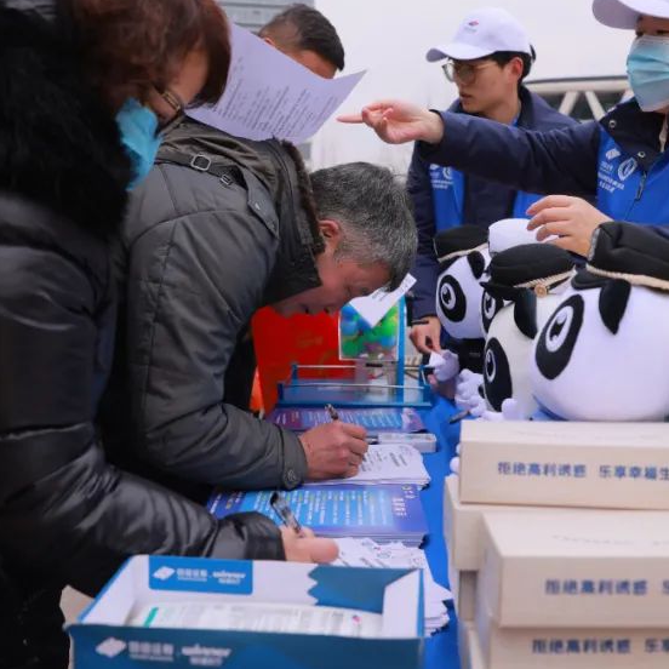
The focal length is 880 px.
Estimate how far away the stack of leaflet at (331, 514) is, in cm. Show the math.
Edge pixels: (209, 501), (427, 523)
Real size ≈ 34.6 cm
Size in pixels = √((427 - 209)² + (523 - 501)²) = 219 px
Distance from the camera = focal length · real size / size in pixels = 880 · 34.6 / 219 = 139.0 cm
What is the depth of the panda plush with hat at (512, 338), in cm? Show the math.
Edge pixels: (539, 243), (491, 410)
Real size ≈ 31.1 cm
Size in pixels = √((539 - 491)² + (410 - 243)²) = 174 px
Distance from the camera = focal length · real size / size in pixels = 880 · 31.1 / 174 = 157.3 cm
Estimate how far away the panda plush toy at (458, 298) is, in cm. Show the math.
Edge pixels: (462, 225), (464, 368)
Real size ≈ 37.2 cm
Size in pixels = √((464 - 462)² + (368 - 225)²) = 143 px
Distance from the camera = focal length · real size / size in pixels = 880 · 37.2 / 143 = 228.9 cm
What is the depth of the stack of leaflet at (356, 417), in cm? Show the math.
Edge pixels: (266, 419), (422, 419)
Real size ≈ 35.1 cm
Size in pixels = 422 - 266 = 156 px
Distance from the camera = focal length · real size / size in pixels = 880 · 35.1 / 156 = 198.0 cm
